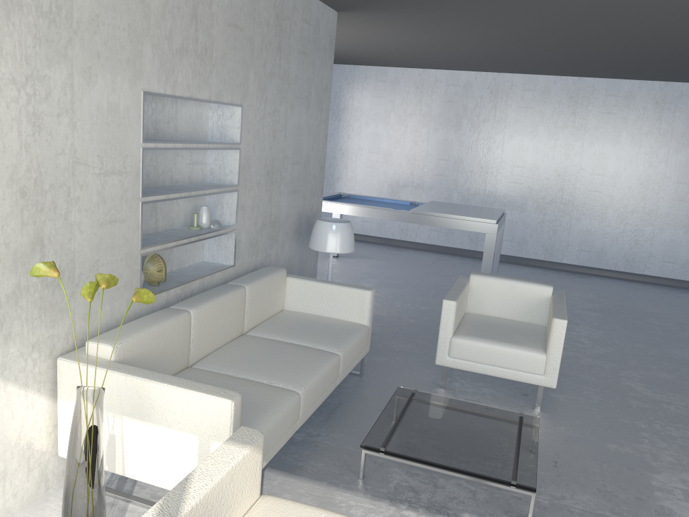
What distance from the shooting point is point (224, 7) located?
3221 millimetres

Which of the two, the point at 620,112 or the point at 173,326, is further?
the point at 620,112

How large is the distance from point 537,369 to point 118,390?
96.0 inches

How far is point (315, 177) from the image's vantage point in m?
4.86

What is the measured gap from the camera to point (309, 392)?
9.51 feet

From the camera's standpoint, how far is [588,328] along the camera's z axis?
5503 mm

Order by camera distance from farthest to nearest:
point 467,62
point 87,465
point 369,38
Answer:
point 467,62 > point 369,38 > point 87,465

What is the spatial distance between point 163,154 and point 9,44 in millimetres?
1263

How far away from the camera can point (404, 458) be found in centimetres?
265

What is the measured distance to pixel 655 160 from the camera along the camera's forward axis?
7.41 m

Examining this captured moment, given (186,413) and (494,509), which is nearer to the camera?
(186,413)

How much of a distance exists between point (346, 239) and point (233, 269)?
938 millimetres

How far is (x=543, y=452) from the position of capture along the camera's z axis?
3.18 m

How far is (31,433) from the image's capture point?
7.76 feet

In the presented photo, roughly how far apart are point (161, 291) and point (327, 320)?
1158mm

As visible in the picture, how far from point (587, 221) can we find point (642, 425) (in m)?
4.64

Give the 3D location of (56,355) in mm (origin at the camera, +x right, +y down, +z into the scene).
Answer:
(-1173, 396, 2433)

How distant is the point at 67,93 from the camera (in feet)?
7.49

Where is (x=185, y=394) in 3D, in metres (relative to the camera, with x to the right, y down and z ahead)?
(-0.59, 0.51, 2.22)

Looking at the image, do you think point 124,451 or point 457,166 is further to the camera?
point 457,166

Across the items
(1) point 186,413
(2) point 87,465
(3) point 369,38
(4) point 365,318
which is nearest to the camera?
(2) point 87,465

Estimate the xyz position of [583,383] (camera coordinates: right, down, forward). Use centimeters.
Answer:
(167, 87, 418)

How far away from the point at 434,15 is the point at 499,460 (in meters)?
3.35
